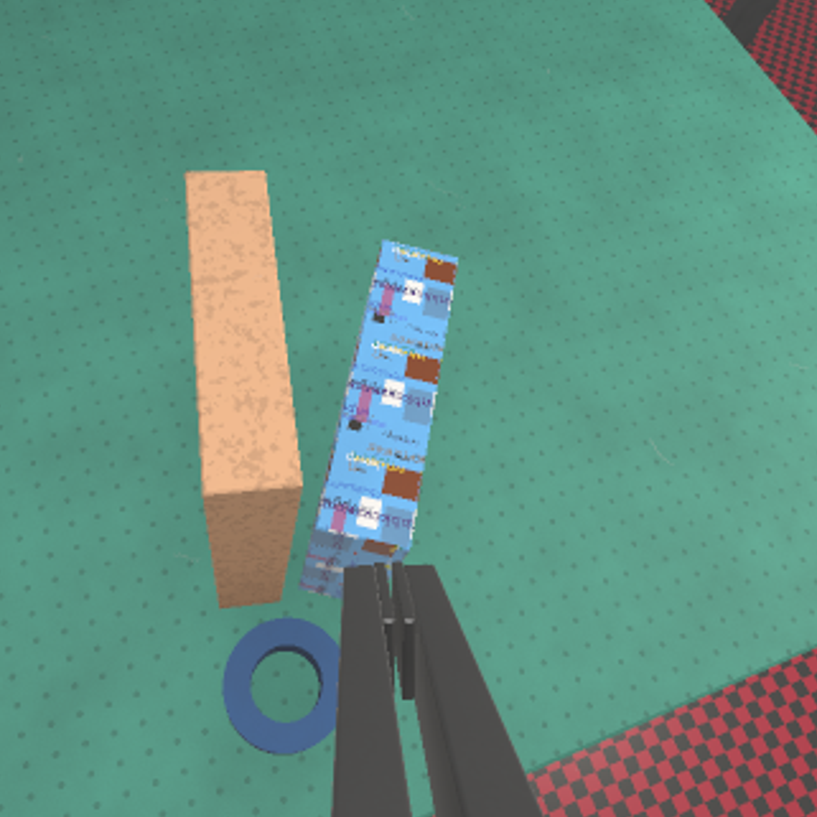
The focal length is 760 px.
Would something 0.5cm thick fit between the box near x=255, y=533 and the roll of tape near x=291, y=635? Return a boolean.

True

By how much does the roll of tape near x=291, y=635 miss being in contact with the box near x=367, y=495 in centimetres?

1.7

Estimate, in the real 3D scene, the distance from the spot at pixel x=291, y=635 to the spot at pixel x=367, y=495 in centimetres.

9.5

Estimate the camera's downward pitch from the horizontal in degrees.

62

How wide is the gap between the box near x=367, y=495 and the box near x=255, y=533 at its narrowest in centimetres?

0.9

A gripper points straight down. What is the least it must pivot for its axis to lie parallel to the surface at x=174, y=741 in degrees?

90

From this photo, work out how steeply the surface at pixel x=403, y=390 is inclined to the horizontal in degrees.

0

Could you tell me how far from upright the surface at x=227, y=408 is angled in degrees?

90

